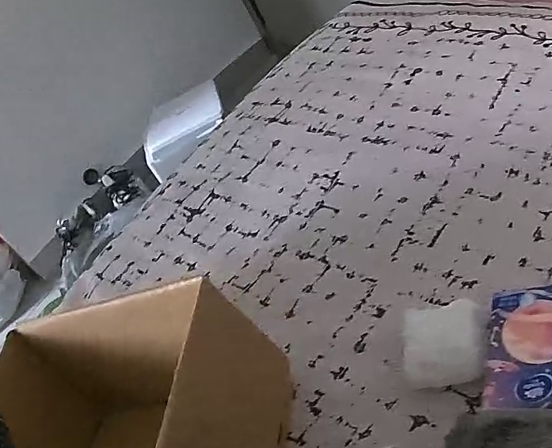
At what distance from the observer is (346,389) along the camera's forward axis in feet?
1.004

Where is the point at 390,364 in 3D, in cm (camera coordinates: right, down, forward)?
(6.2, 7.3, 30.5)

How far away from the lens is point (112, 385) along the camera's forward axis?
0.345 meters

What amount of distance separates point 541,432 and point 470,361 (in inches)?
2.40

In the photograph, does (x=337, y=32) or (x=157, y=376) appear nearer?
(x=157, y=376)

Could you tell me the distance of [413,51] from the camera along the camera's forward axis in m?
0.486

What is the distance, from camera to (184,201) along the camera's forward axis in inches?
19.05

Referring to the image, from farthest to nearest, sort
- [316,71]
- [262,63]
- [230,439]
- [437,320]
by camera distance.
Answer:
[262,63] → [316,71] → [437,320] → [230,439]

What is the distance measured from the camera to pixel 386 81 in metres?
0.476

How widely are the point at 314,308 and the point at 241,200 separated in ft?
0.438

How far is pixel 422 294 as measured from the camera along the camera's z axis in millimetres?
329

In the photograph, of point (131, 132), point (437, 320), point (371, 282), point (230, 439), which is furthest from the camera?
point (131, 132)

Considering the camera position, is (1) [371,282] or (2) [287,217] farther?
(2) [287,217]

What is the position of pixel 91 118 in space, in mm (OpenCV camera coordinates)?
(-444, -270, 1392)

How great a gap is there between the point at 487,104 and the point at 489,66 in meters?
0.045

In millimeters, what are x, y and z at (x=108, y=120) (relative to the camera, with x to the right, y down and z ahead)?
(-410, -267, 1426)

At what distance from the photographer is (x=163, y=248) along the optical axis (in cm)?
45.7

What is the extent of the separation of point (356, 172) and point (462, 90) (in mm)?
107

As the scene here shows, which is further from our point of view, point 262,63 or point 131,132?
point 262,63

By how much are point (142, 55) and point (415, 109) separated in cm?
114.3

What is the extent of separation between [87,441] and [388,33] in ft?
1.411

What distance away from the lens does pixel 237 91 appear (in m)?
1.612

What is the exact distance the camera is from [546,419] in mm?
219
